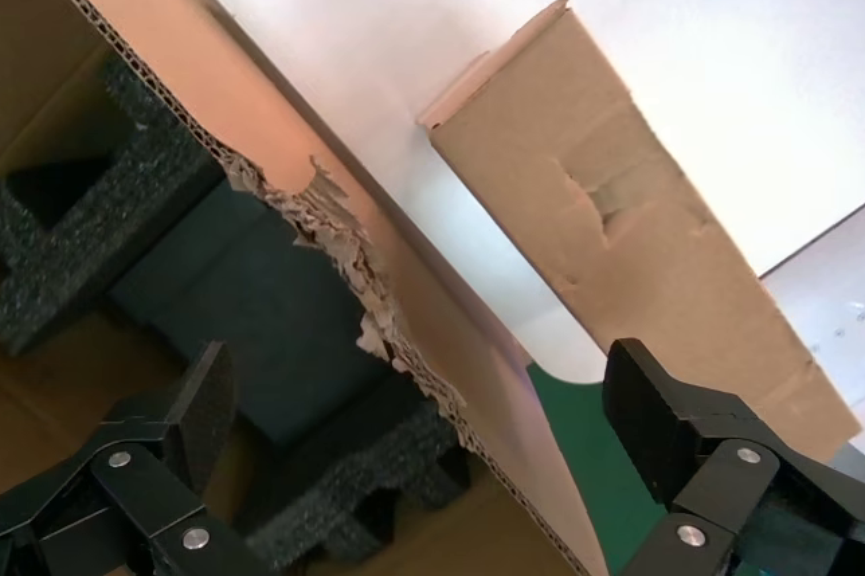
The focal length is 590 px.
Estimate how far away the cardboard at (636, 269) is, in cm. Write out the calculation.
True size ≈ 4.8 cm
Edge pixels: (573, 314), (713, 216)
Size in the image = √((713 − 573)² + (314 − 216)²) = 171 px
Depth = focal length × true size / size in the image = 590 × 4.8 / 171 = 16.6 cm
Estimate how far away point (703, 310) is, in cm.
17.8
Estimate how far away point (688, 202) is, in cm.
16.8
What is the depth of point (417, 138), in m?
0.392
